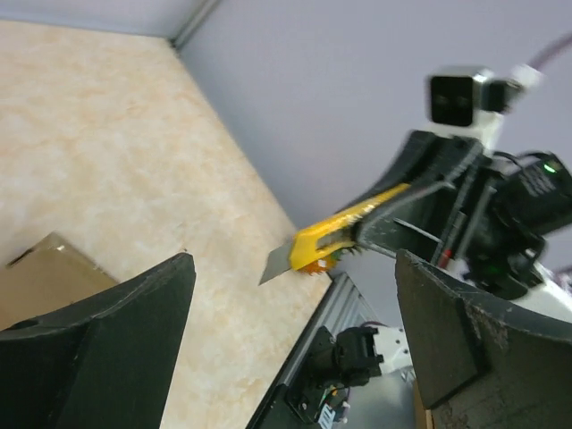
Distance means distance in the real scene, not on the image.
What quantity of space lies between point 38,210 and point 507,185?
1.692ft

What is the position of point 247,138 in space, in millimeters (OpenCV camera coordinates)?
(-110, -195, 887)

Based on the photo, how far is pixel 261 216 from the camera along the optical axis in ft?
2.54

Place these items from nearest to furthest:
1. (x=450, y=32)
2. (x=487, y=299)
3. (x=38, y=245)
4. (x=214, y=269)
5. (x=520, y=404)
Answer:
1. (x=520, y=404)
2. (x=487, y=299)
3. (x=38, y=245)
4. (x=214, y=269)
5. (x=450, y=32)

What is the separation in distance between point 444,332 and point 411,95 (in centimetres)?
71.0

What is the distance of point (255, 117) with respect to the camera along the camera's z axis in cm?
86.6

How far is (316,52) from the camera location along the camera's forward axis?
758 millimetres

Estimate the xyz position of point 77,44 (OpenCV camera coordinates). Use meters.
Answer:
(-0.374, -0.300, 0.605)

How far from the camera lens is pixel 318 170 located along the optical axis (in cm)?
85.2

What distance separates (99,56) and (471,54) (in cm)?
69.1

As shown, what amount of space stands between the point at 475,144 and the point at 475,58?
1.721 feet

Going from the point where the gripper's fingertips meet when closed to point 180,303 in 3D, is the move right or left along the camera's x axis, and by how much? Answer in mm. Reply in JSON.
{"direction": "left", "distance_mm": 43}

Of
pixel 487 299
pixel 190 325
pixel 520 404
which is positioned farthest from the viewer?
pixel 190 325

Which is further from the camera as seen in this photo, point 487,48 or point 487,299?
point 487,48

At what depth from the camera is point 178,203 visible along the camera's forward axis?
611 millimetres

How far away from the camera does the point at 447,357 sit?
0.317ft

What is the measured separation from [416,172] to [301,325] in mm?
516

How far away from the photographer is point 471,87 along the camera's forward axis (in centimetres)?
24.3

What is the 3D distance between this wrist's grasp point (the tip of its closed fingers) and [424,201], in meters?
0.13

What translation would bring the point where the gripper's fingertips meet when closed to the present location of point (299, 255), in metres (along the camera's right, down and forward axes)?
(0.004, 0.003, 0.041)

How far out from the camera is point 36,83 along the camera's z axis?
1.674 ft

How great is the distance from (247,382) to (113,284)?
26.7 centimetres

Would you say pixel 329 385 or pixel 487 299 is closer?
pixel 487 299

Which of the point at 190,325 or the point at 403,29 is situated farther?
the point at 403,29

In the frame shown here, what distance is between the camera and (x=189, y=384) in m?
0.47

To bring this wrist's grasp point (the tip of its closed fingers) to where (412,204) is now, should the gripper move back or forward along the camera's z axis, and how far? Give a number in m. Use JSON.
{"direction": "forward", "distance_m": 0.084}

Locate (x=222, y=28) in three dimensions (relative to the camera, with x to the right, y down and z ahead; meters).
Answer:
(-0.162, -0.442, 0.820)
